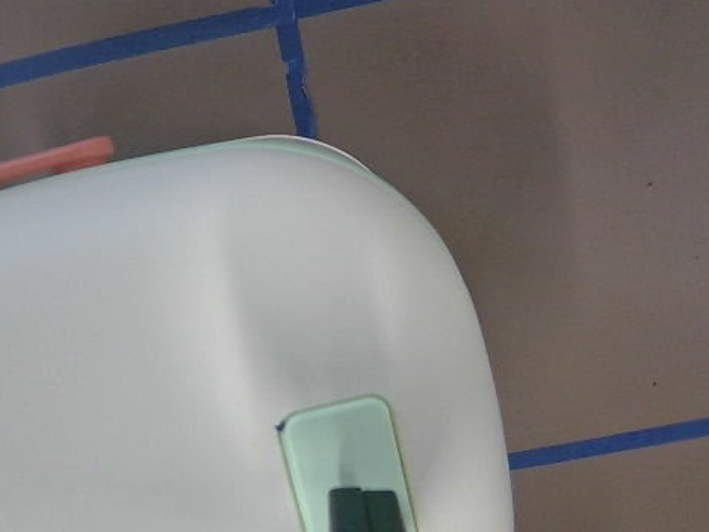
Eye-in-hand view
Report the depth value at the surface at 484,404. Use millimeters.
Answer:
I'd say 174 millimeters.
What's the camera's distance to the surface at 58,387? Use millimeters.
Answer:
Estimated at 154 millimeters.
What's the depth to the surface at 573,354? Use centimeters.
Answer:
Maybe 35.0 centimeters.
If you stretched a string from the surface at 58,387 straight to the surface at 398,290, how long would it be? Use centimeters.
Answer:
Somewhere around 8.0 centimeters.
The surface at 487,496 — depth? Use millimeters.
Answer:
The camera is 174 millimeters from the surface at 487,496.
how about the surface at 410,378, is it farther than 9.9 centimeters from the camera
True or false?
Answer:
true
